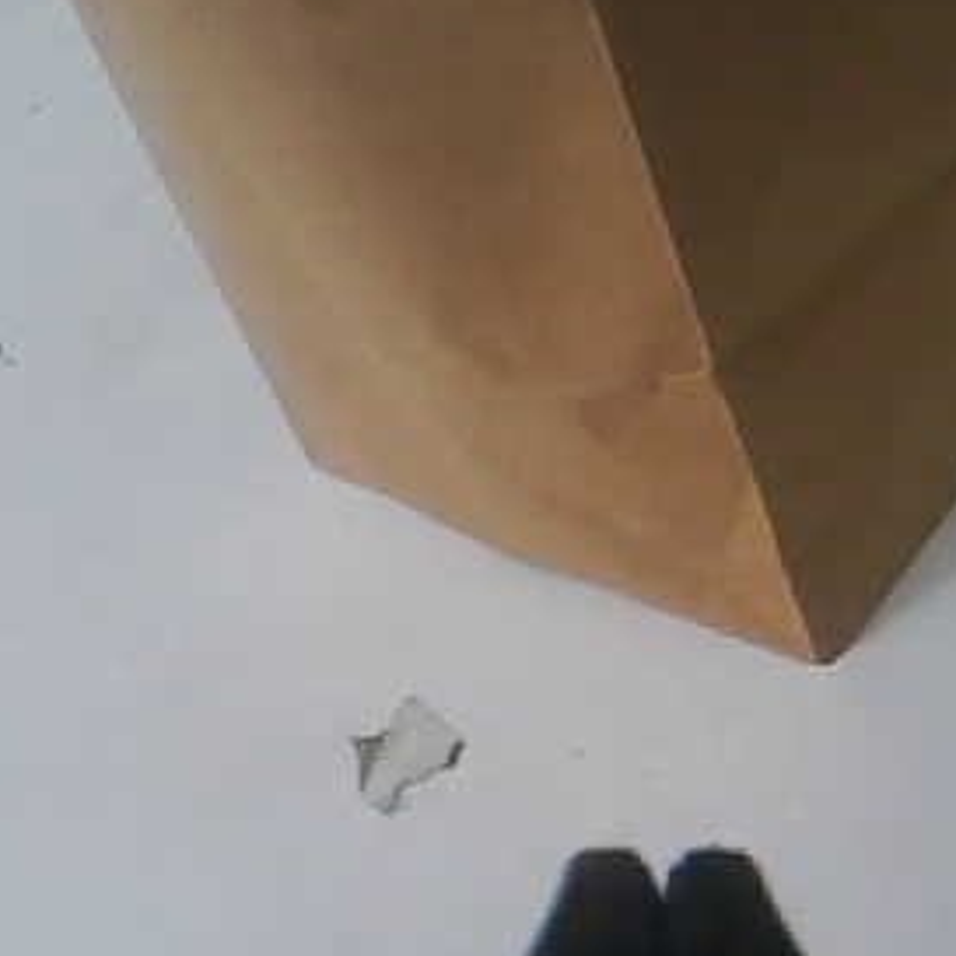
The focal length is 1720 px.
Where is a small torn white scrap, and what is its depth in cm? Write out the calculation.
Location: (418, 744)
Endpoints: (358, 786), (442, 722)
Apparent size = √((442 − 358)² + (786 − 722)²) = 106 px
Actual size ≈ 1.9 cm
Depth = focal length × actual size / apparent size = 1720 × 1.9 / 106 = 30.8 cm
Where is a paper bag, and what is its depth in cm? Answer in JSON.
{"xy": [660, 138], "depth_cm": 23.2}
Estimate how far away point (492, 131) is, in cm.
24.5
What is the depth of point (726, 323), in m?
0.25
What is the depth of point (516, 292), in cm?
27.1
